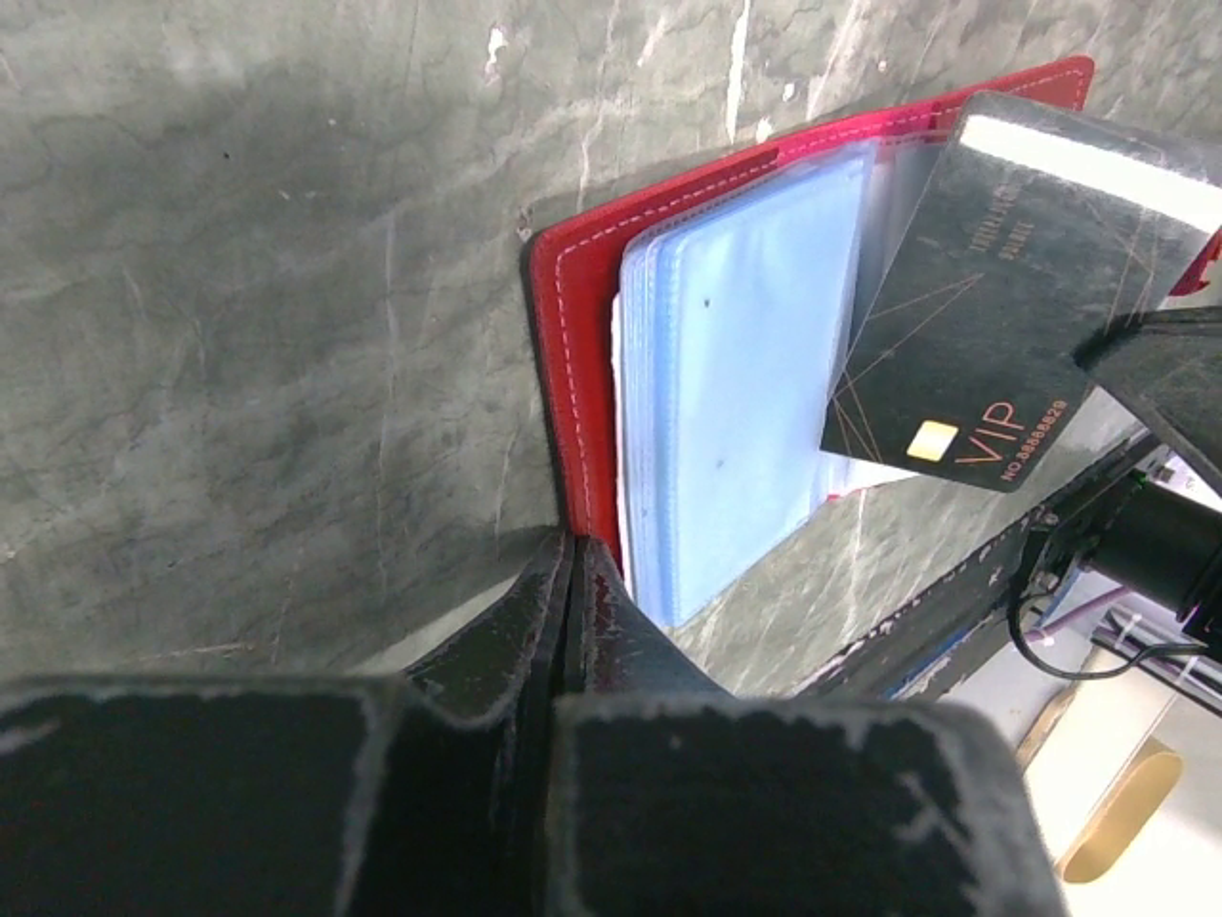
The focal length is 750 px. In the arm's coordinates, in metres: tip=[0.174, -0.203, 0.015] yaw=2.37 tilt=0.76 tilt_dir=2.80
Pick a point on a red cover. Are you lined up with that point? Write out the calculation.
Red cover: at (579, 253)
Where the gripper would land if lowered straight down: (580, 530)
Error right in the image ≈ -0.003 m
Error up in the image ≈ 0.060 m
Image right, in the arm's axes = (cos(yaw), sin(yaw)) = (cos(2.37), sin(2.37)) = (-0.717, 0.697)
Image up, in the arm's axes = (-sin(yaw), cos(yaw)) = (-0.697, -0.717)
Move = error right × image right + error up × image up = -0.003 × (-0.717, 0.697) + 0.060 × (-0.697, -0.717) = (-0.040, -0.045) m
New position = tip + move = (0.174, -0.203) + (-0.040, -0.045) = (0.134, -0.248) m
Length of the move = √((-0.040)² + (-0.045)²) = 0.060 m
Lined up (within 0.02 m)? 0.060 ≥ 0.02, so no
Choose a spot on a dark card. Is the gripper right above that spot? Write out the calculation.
Dark card: at (1058, 224)
Where the gripper would land if lowered straight down: (580, 530)
Error right in the image ≈ 0.088 m
Error up in the image ≈ 0.055 m
Image right, in the arm's axes = (cos(yaw), sin(yaw)) = (cos(2.37), sin(2.37)) = (-0.717, 0.697)
Image up, in the arm's axes = (-sin(yaw), cos(yaw)) = (-0.697, -0.717)
Move = error right × image right + error up × image up = 0.088 × (-0.717, 0.697) + 0.055 × (-0.697, -0.717) = (-0.101, 0.022) m
New position = tip + move = (0.174, -0.203) + (-0.101, 0.022) = (0.073, -0.181) m
Length of the move = √((-0.101)² + 0.022²) = 0.103 m
Lined up (within 0.02 m)? 0.103 ≥ 0.02, so no
